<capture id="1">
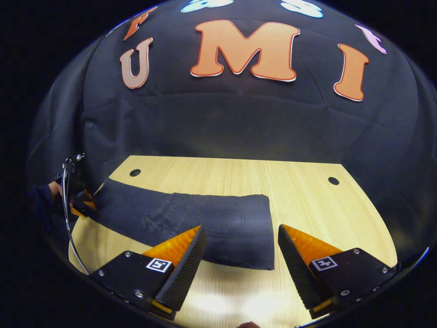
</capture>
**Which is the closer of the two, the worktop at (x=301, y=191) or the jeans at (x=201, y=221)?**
jeans

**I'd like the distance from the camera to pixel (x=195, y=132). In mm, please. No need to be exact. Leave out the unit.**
607

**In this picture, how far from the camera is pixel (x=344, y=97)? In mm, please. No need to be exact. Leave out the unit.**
357

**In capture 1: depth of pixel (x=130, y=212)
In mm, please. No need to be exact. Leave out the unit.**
382

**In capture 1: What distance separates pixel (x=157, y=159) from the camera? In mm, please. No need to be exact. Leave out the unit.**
700

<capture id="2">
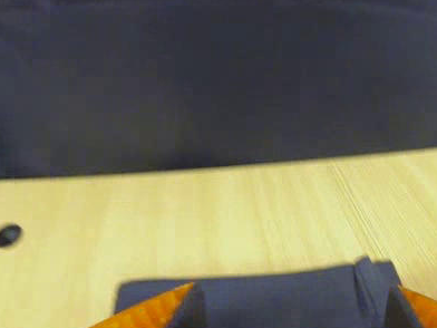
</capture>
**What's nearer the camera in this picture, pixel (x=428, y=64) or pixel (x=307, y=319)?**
pixel (x=307, y=319)

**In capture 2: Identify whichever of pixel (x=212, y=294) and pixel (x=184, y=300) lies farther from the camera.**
pixel (x=212, y=294)

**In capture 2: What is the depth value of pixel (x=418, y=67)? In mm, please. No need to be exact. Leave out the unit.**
425

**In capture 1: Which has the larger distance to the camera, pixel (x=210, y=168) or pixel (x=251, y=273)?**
pixel (x=210, y=168)

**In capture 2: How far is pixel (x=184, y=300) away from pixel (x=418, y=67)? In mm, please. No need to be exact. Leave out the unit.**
466

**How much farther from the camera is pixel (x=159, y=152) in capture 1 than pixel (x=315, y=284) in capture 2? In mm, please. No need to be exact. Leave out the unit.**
398

